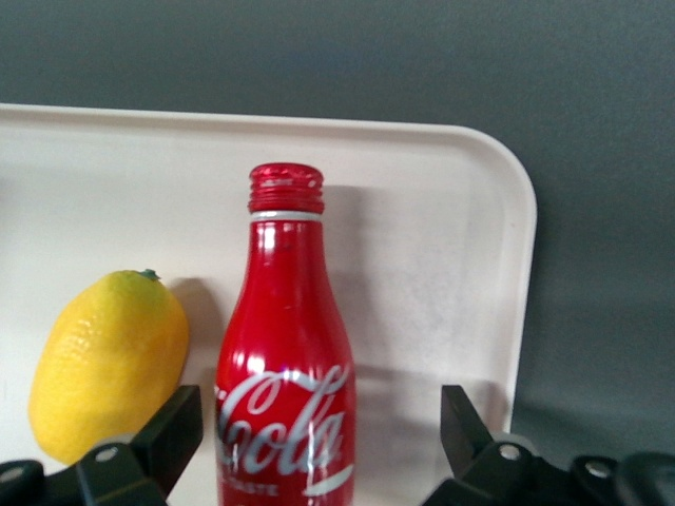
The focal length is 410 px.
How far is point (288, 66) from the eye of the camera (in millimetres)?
195

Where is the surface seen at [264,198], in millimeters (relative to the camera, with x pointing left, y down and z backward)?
(28, -20, -147)

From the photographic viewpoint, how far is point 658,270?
0.161m

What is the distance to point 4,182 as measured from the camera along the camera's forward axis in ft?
0.731

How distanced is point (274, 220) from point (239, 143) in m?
0.071

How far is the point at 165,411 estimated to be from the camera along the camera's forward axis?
0.120 metres

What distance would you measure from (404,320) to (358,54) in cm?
12.5

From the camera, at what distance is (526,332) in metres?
0.169

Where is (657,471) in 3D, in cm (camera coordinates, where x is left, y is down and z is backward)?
(-7.5, 5.2, -9.7)

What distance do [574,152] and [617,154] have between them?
1.7 cm

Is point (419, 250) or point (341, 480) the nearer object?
point (341, 480)

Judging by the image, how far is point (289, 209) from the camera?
0.146m

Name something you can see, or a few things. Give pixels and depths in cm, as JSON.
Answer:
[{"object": "tray", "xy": [432, 241], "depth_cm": 17.7}, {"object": "bottle", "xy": [286, 358], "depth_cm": 13.3}]

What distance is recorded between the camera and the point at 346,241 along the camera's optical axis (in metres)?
0.184

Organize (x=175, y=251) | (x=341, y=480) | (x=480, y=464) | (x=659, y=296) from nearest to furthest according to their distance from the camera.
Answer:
(x=480, y=464) → (x=341, y=480) → (x=659, y=296) → (x=175, y=251)

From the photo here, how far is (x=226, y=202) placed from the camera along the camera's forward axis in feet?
0.643

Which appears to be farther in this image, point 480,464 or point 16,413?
point 16,413

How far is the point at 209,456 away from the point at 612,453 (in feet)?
0.571
